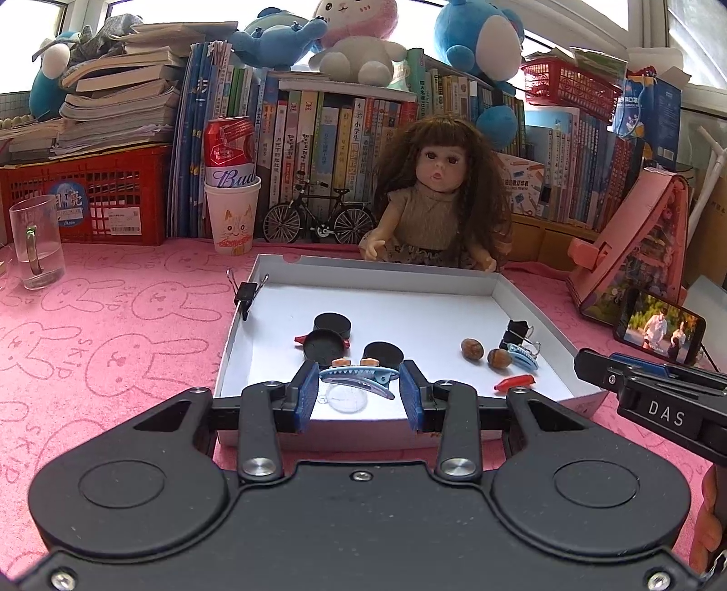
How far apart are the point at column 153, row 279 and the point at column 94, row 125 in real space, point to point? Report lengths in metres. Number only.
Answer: 0.267
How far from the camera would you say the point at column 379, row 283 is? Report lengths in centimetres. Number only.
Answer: 39.4
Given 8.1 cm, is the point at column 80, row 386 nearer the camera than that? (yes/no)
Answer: no
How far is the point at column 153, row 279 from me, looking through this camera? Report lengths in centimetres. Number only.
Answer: 34.5
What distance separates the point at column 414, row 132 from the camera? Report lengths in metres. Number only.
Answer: 0.400
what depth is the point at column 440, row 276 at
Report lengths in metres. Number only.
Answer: 0.403
